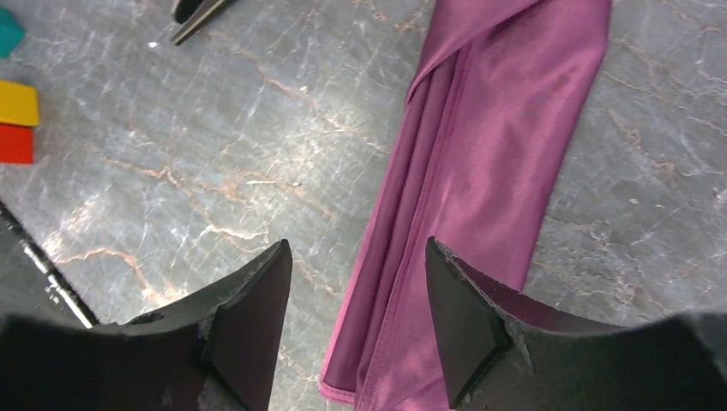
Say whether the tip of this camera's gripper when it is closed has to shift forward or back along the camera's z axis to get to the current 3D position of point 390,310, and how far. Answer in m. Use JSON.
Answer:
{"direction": "forward", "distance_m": 0.052}

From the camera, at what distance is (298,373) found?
0.755 ft

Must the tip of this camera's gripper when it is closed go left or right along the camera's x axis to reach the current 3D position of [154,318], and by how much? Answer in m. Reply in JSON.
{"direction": "left", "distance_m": 0.040}

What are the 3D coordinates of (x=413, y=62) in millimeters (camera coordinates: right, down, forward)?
(29, -81, 206)

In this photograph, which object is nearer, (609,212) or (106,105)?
(609,212)

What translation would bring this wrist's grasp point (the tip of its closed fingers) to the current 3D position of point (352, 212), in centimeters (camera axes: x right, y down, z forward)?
(-0.4, -1.3, 6.8)

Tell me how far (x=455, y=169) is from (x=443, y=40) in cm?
6.5

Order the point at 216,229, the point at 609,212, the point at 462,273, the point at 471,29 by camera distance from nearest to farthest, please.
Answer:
the point at 462,273 < the point at 471,29 < the point at 609,212 < the point at 216,229

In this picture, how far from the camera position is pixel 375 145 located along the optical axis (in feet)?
0.699

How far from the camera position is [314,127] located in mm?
219

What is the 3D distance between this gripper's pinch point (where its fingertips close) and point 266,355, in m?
0.055

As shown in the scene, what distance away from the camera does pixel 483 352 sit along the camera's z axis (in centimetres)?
8.0

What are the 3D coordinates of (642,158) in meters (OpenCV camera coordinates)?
(0.145, -0.025, 0.189)

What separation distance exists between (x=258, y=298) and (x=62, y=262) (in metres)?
0.239

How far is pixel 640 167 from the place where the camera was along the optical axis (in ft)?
0.622

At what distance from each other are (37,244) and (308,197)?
20.3cm

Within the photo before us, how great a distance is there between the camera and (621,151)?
191mm

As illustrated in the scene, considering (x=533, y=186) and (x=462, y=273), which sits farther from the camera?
(x=533, y=186)

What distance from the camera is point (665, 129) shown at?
18.7cm

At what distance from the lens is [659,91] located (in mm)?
186

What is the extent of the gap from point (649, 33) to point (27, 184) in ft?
1.286

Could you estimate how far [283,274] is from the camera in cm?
13.2

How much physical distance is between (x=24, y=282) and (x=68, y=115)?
12.4cm

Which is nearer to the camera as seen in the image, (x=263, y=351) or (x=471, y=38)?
(x=263, y=351)

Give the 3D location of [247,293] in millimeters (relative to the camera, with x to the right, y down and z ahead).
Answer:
(-28, 22, 92)

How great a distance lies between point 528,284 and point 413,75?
13.2cm

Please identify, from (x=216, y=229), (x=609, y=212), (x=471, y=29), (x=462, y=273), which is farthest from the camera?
(x=216, y=229)
